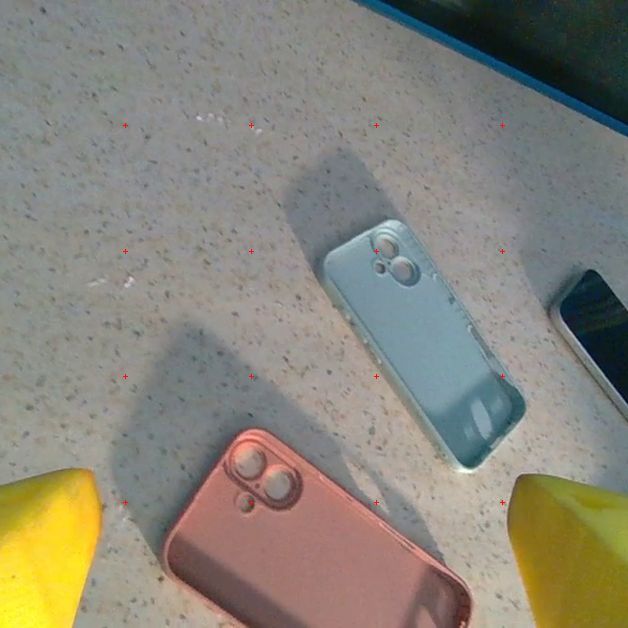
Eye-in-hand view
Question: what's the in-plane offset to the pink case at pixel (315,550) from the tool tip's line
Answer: right by 7 millimetres / down by 135 millimetres

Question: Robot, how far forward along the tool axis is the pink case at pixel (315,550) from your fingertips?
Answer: approximately 95 millimetres

